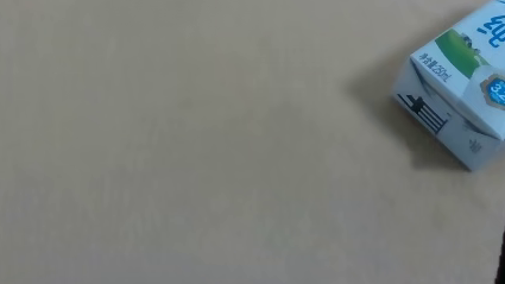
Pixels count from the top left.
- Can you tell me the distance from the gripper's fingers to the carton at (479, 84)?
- 297 mm.
